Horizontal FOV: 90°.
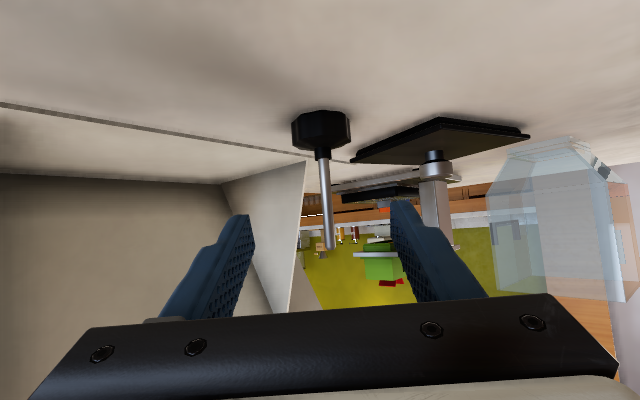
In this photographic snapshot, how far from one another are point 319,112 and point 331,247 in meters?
0.093

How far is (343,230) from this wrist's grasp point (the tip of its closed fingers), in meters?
3.450

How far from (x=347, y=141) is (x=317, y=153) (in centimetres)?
2.4

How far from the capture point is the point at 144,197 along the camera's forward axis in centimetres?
38.1

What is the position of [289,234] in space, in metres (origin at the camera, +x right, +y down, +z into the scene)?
(-0.036, 0.041, 0.375)

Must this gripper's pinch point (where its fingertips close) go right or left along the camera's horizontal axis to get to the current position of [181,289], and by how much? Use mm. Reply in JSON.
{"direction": "left", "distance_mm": 47}

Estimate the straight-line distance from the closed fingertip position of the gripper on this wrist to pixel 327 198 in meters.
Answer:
0.065

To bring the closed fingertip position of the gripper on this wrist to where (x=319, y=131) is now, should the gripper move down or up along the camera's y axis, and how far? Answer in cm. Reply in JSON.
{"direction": "up", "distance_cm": 5.9}

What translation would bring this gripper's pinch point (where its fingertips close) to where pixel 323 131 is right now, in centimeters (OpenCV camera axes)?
(0.2, -5.9, 4.9)

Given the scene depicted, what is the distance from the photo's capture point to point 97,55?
0.133m

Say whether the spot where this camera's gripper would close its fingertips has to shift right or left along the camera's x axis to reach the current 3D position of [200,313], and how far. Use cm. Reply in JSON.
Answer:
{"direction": "left", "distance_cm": 3.7}

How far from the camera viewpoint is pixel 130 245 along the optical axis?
1.100ft

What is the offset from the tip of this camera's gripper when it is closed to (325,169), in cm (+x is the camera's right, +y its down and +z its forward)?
(0.4, -3.5, 6.5)

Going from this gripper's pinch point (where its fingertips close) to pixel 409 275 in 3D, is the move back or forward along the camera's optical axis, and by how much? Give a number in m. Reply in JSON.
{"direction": "back", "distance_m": 0.035}

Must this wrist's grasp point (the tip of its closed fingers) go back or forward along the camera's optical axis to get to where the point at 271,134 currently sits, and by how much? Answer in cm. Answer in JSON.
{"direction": "forward", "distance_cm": 9.9}

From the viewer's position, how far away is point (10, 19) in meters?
0.108

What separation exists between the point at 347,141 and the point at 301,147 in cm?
3.4

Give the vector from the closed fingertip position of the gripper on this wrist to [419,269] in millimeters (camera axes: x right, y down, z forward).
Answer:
(35, 12, -52)

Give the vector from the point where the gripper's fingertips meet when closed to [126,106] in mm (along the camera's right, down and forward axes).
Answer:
(-113, -67, 22)

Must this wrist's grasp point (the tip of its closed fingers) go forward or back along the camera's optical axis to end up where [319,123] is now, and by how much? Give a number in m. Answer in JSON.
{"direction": "forward", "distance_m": 0.050}
